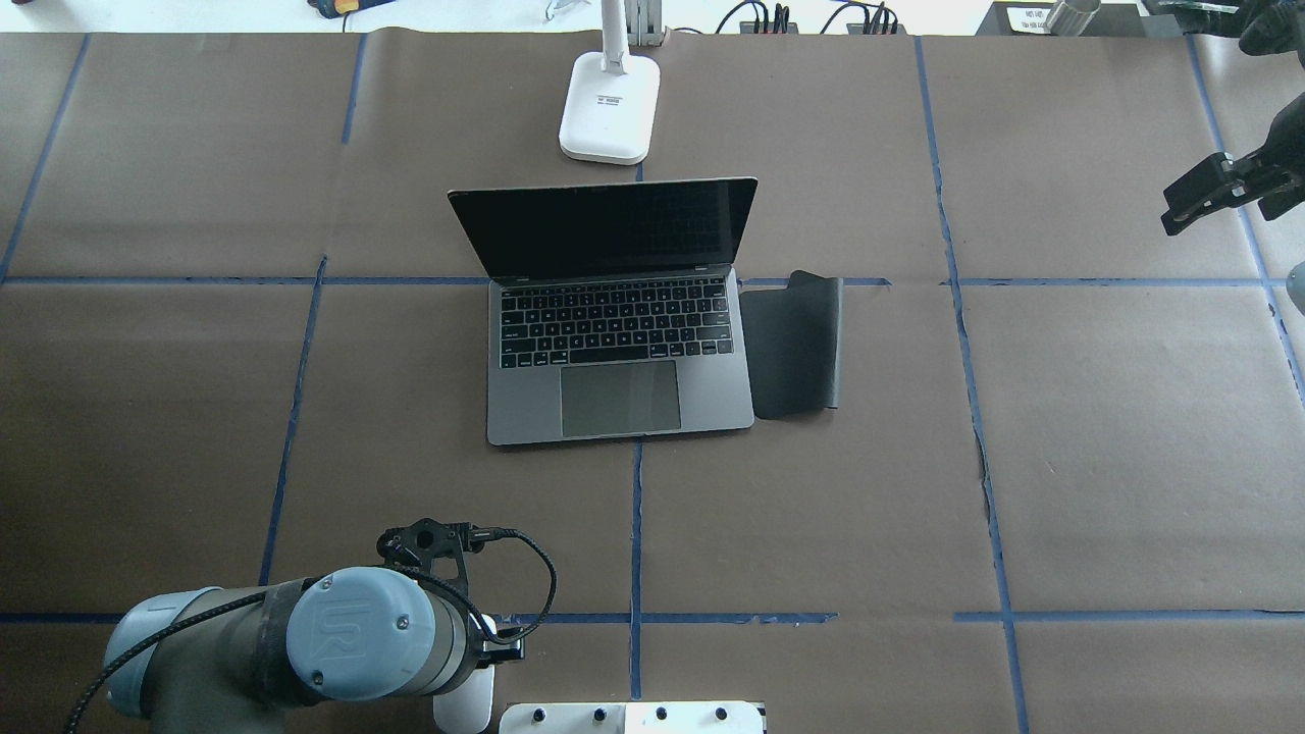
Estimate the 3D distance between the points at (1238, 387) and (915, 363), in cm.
38.6
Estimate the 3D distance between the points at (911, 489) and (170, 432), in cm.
85.1
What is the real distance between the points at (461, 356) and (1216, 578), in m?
0.89
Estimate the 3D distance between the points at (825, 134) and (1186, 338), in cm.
51.6
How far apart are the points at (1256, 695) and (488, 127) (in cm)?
110.7
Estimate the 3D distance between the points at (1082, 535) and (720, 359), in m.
0.45
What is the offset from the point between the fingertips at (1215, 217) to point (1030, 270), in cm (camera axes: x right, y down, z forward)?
-4.2, 1.6, 24.6
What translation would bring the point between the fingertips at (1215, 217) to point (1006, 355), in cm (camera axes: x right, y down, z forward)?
-9.3, 12.4, 20.4
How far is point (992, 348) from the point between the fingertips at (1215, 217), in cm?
26.0
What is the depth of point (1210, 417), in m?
0.84
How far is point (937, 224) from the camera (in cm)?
93.2
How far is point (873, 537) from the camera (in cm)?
78.8
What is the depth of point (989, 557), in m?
0.79
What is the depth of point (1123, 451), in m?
0.83
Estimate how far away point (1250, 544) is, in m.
0.79
